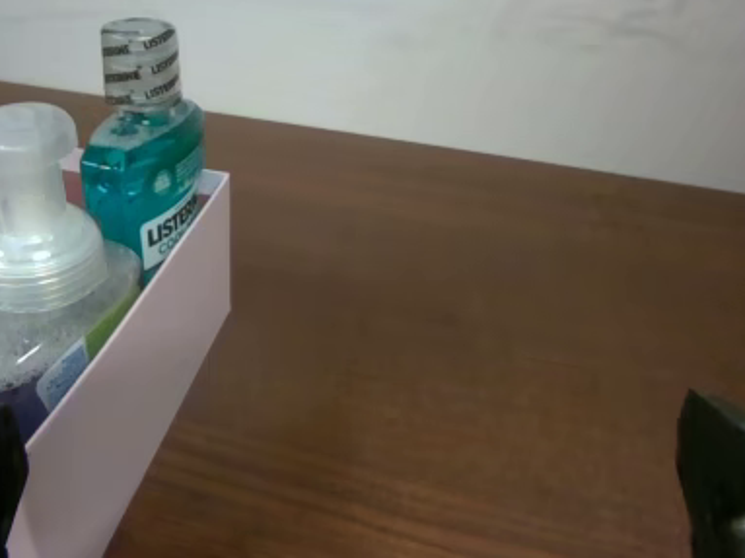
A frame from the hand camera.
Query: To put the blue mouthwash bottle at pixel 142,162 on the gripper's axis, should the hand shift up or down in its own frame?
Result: Down.
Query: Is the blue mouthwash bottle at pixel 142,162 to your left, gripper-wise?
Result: Yes.
